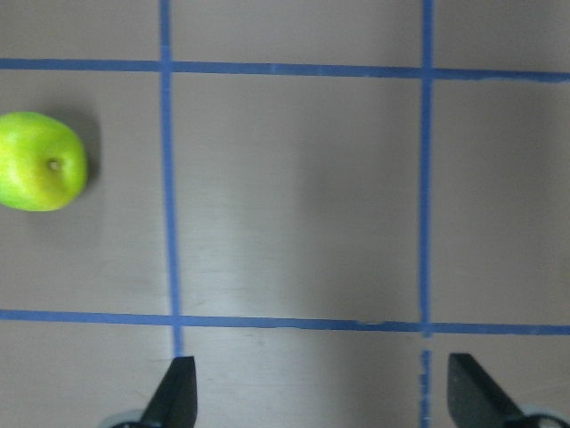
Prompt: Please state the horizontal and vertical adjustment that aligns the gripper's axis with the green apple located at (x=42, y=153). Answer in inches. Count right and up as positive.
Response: -8.1, 3.4

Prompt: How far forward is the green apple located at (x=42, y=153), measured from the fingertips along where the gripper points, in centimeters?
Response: 17.4

